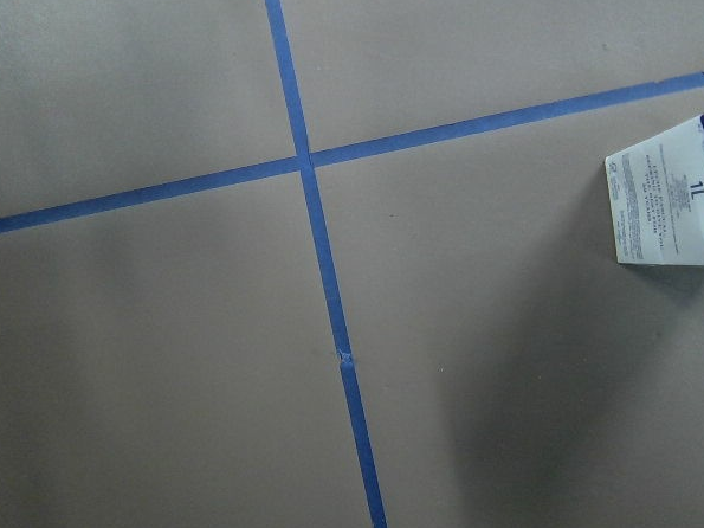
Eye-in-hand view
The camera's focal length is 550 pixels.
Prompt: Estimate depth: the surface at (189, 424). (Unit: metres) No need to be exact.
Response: I'd say 0.38m.

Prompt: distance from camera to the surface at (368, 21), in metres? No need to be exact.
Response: Roughly 0.36m from the viewpoint.

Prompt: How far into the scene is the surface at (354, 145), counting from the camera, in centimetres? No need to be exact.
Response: Roughly 36cm from the viewpoint.

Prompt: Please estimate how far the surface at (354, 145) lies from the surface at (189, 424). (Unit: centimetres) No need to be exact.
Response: Around 22cm, point to point.

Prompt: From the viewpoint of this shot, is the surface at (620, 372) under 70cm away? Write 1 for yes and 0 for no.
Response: 1

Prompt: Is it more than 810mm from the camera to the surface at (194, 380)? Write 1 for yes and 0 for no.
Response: 0

